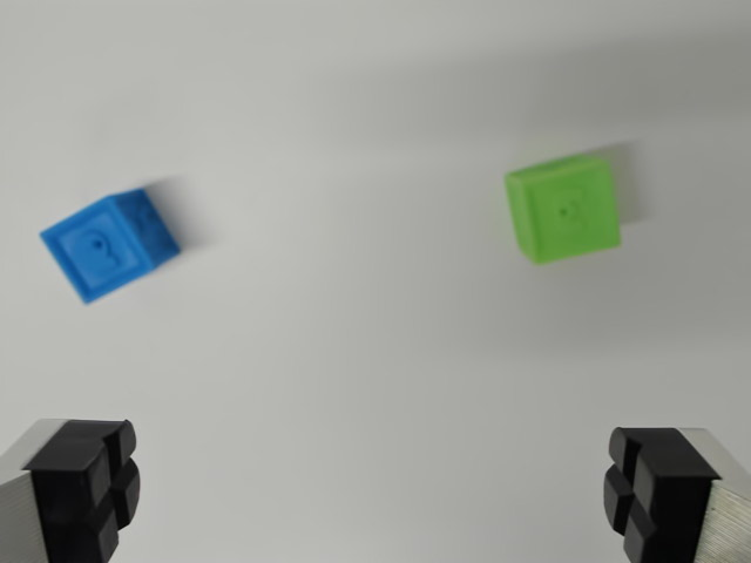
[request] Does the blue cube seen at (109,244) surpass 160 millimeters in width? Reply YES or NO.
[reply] NO
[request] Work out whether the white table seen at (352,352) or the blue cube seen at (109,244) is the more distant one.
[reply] white table
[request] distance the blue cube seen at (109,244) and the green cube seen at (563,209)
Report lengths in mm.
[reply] 288
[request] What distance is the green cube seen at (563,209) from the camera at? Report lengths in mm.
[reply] 370
